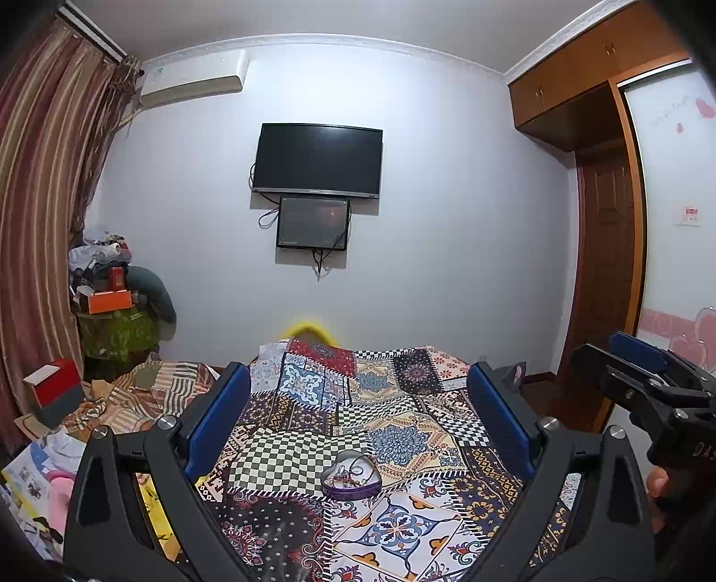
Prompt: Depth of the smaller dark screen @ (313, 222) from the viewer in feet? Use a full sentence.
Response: Seen from the camera, the smaller dark screen @ (313, 222) lies at a depth of 4.8 ft.

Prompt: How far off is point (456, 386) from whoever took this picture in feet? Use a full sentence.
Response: Point (456, 386) lies at roughly 2.7 ft from the camera.

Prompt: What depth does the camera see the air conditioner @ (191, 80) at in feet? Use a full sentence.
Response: Measured from the camera, the air conditioner @ (191, 80) is 3.8 ft away.

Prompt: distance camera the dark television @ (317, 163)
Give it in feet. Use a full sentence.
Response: The dark television @ (317, 163) appears at a camera distance of 4.7 ft.

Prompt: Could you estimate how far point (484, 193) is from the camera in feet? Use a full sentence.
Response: The photo places point (484, 193) at a depth of 5.4 ft.

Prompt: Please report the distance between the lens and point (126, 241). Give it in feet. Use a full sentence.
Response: Point (126, 241) is at a depth of 4.5 ft.

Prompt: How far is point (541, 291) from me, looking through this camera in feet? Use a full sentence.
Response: Seen from the camera, point (541, 291) lies at a depth of 5.9 ft.

